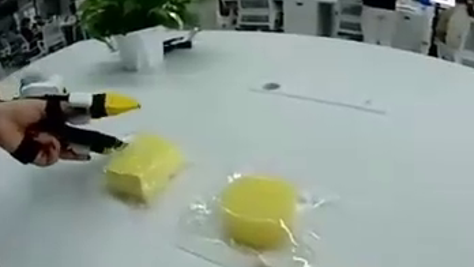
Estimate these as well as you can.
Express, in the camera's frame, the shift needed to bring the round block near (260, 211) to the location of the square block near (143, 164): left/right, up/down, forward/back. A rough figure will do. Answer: 15 cm to the left, 5 cm up and 7 cm forward
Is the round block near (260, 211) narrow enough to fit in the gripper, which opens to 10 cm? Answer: Yes
